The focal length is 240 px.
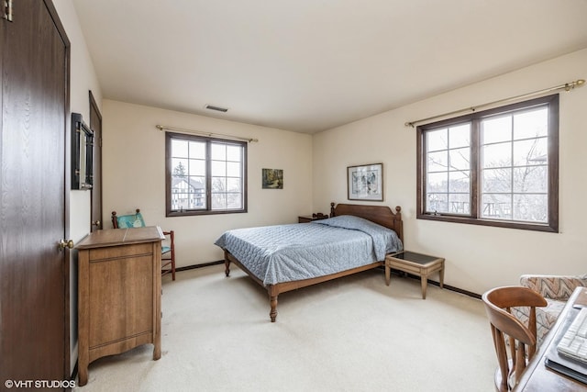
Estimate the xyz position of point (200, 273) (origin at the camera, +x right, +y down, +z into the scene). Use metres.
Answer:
(-1.49, 1.23, 3.84)

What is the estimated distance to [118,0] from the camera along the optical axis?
1698mm

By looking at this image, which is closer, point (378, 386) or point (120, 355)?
point (378, 386)

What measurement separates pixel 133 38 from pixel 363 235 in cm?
335

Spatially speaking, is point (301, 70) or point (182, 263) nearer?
point (301, 70)

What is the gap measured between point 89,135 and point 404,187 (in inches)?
152

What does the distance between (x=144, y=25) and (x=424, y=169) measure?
3629mm

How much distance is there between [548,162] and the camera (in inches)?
97.1

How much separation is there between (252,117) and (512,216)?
3918 mm

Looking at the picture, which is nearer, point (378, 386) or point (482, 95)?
point (378, 386)

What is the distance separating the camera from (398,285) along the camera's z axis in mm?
3340

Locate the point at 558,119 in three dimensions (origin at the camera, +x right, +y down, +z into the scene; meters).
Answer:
(2.62, -0.75, 2.38)

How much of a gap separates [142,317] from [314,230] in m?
2.45

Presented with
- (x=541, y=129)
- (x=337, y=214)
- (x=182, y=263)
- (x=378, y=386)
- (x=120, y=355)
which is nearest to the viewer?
(x=378, y=386)

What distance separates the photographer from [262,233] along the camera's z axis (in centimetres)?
349

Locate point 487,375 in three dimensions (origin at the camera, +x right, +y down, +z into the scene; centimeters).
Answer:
(135, 125, 168)

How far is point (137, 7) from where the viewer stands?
5.80 feet

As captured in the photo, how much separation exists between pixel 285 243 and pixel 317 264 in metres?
0.45

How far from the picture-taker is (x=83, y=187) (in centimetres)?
185

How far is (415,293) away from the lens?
3078mm

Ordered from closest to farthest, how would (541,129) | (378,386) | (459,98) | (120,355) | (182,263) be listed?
(378,386), (120,355), (541,129), (459,98), (182,263)

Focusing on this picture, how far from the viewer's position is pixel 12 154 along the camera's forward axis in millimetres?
882

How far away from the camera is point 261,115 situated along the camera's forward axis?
4.12 meters
